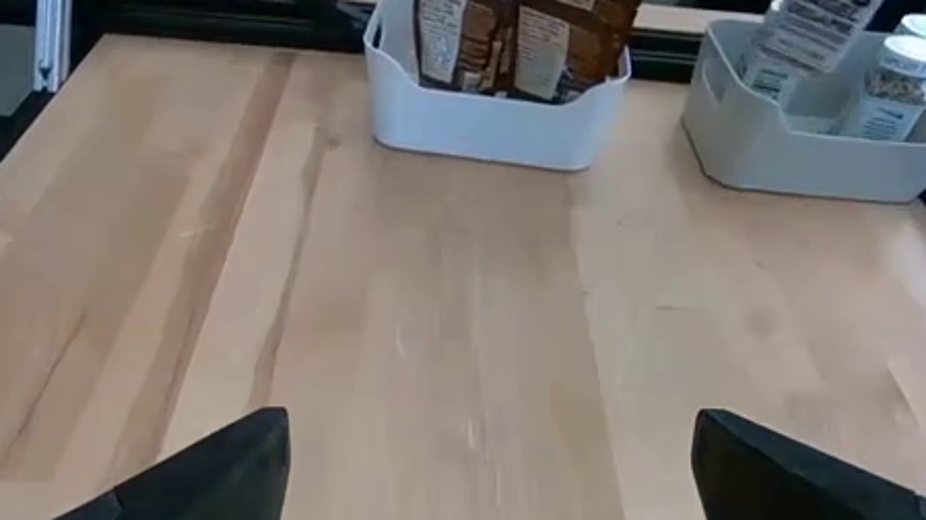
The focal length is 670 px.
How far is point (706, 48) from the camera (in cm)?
53.8
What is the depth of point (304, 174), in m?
0.500
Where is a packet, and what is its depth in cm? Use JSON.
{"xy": [564, 36], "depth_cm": 47.1}
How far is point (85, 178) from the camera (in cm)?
47.7
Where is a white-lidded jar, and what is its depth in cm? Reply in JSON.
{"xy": [894, 95], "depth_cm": 48.7}
